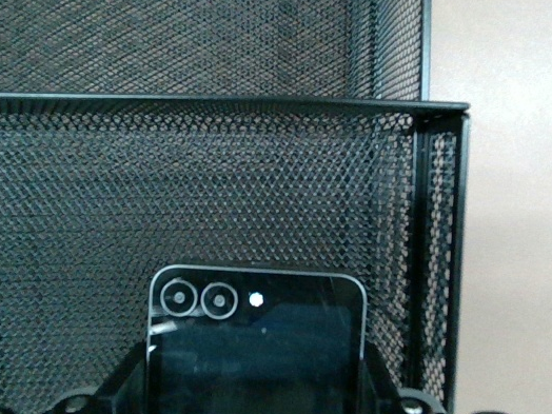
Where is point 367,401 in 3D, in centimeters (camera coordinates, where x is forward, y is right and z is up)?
(13.1, 3.0, -6.3)

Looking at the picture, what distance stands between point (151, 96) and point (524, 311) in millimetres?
298

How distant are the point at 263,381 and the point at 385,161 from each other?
0.18 metres

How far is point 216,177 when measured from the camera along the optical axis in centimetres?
26.9

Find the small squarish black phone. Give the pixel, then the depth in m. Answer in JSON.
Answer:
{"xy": [254, 373], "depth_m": 0.141}

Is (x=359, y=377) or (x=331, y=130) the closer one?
(x=359, y=377)

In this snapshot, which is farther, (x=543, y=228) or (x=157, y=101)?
(x=543, y=228)

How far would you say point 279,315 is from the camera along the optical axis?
14.1cm

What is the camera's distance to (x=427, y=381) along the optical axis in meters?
0.15

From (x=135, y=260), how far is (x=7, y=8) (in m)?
0.17

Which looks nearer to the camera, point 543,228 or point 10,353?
point 10,353

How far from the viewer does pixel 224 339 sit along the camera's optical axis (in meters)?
0.14

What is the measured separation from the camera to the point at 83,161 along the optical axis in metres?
0.26

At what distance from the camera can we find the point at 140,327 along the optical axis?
0.27m

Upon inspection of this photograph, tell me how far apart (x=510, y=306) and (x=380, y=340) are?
0.543 ft

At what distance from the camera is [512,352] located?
29.5 centimetres

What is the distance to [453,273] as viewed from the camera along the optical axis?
13.5 cm

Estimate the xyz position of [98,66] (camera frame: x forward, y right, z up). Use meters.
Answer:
(0.259, -0.112, 0.088)
